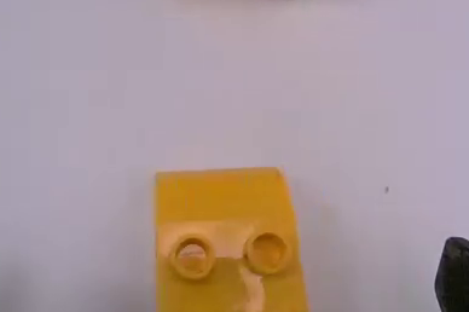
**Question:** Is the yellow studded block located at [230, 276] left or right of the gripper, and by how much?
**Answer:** 0.004 metres to the right

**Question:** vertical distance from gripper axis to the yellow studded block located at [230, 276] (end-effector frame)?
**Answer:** 0.005 metres down

